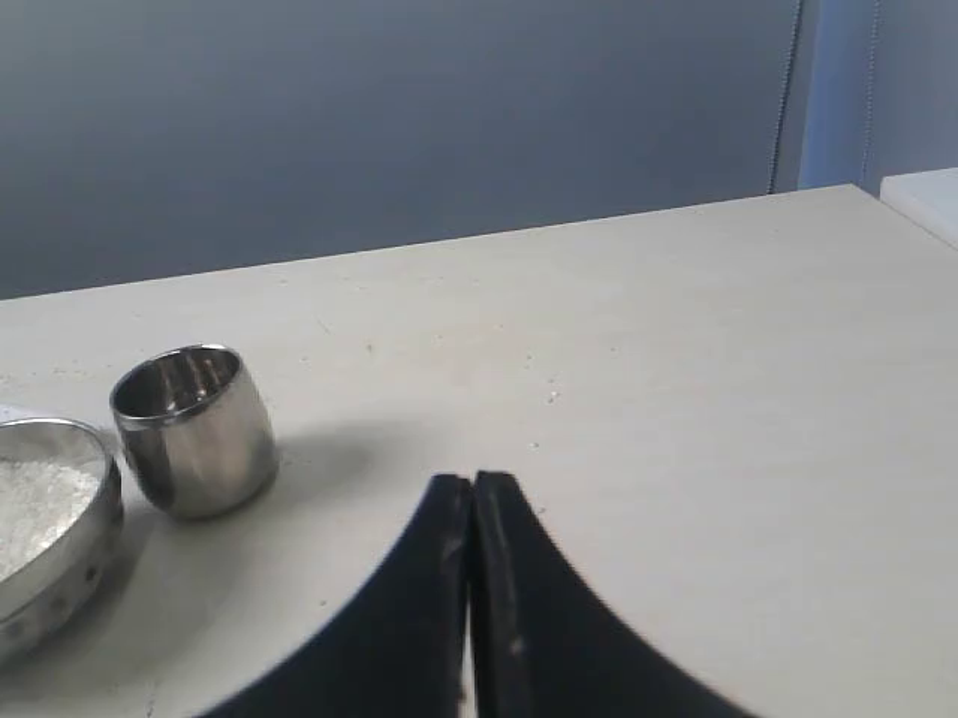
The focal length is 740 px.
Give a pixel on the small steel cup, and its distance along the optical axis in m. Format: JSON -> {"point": [196, 431], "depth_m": 0.368}
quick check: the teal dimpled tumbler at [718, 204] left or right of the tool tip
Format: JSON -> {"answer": null}
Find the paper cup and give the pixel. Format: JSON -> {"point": null}
